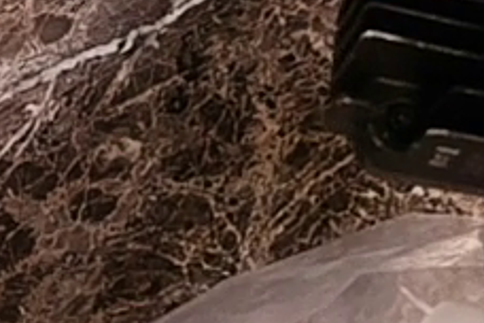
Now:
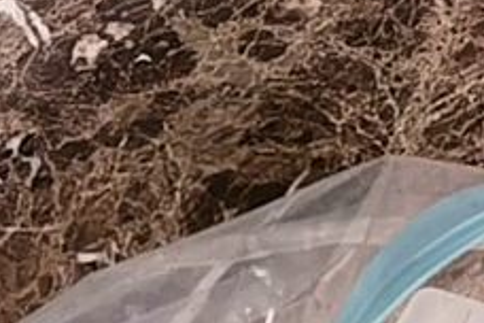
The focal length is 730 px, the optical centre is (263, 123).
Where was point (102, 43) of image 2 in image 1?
out of view
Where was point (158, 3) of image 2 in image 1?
out of view
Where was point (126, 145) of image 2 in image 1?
out of view
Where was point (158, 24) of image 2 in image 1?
out of view
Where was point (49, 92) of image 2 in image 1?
out of view
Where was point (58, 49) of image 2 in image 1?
out of view
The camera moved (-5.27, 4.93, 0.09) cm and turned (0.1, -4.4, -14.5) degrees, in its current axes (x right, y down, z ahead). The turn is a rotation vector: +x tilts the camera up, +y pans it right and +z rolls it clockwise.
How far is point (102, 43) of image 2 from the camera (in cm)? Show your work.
Same point in image 1: out of view, so can't triangulate
Estimated depth ≈ 28.6 cm
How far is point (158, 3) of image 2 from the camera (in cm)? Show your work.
Same point in image 1: out of view, so can't triangulate
Estimated depth ≈ 29.5 cm
